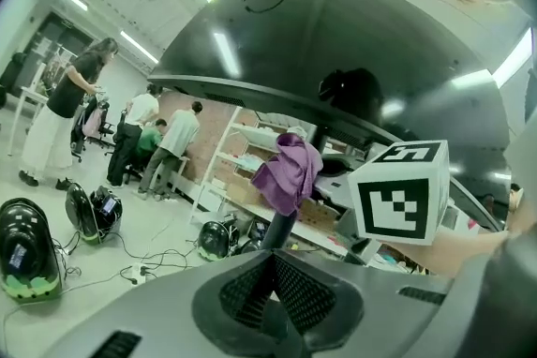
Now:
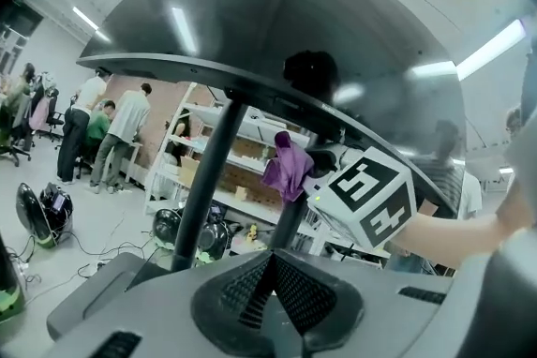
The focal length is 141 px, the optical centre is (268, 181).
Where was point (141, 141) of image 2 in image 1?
[189, 156]
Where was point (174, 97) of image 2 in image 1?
[223, 117]
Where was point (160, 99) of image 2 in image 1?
[209, 119]
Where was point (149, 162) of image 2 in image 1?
[196, 176]
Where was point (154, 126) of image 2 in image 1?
[202, 143]
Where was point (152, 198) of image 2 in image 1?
[197, 209]
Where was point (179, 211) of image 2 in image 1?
[225, 224]
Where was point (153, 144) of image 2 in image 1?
[200, 159]
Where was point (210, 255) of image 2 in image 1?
hidden
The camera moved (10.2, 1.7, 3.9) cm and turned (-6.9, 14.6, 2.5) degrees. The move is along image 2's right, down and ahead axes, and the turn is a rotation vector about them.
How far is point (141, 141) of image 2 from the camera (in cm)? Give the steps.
Same point in image 1: (189, 156)
Lens distortion: too large to triangulate
Depth ≈ 221.7 cm
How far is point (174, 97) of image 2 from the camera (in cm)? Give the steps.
Same point in image 1: (223, 117)
Lens distortion: too large to triangulate
Depth ≈ 224.0 cm
